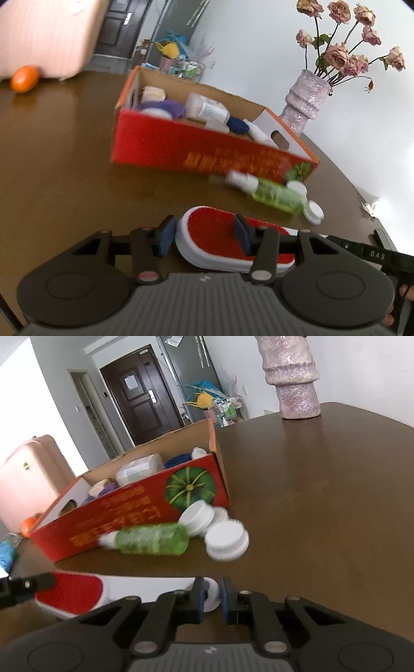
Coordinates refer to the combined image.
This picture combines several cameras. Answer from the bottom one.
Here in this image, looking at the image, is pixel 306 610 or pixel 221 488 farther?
pixel 221 488

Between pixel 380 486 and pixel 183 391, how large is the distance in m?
3.013

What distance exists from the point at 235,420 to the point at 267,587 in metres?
2.056

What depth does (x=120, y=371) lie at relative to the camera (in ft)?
12.486

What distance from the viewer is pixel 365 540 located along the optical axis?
156 millimetres

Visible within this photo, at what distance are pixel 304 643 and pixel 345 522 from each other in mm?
165

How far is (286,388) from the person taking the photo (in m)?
0.460

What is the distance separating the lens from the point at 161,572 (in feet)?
0.692

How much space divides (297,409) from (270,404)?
915mm

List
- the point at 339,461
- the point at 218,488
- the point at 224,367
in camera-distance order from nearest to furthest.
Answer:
the point at 218,488, the point at 339,461, the point at 224,367

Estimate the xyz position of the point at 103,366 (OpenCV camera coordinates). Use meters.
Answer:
(-2.178, -3.006, 3.664)

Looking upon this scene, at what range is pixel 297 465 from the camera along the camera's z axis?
300 millimetres

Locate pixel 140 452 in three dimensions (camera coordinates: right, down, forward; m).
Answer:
(-0.142, -0.112, 0.453)

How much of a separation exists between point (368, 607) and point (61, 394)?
3.424 metres

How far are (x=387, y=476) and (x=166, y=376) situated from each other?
474.3cm

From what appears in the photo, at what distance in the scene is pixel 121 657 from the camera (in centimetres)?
4.5

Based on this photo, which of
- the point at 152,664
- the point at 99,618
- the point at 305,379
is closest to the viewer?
the point at 152,664

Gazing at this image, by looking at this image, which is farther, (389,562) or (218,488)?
(218,488)

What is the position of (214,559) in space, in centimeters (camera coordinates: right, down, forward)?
(0.6, 5.1, 20.3)

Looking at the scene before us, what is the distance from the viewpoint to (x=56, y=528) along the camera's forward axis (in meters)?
0.270

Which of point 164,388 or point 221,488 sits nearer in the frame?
point 221,488

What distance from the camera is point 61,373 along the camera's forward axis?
2.334 meters

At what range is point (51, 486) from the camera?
1.690 ft
